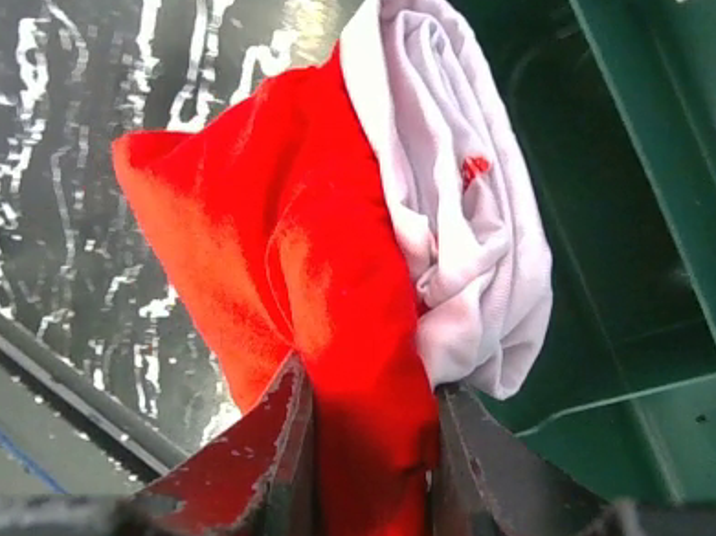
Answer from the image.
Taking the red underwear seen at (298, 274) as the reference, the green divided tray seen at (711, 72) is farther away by 3.7 in.
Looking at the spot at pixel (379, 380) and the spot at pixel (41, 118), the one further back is the spot at pixel (41, 118).
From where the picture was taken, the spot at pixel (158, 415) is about 16.6 in away.
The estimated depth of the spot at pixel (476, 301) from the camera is 4.8 in.
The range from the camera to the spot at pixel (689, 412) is 9.5 in.
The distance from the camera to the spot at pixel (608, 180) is 9.5 in.
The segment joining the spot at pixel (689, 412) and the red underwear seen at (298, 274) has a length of 7.0 in.
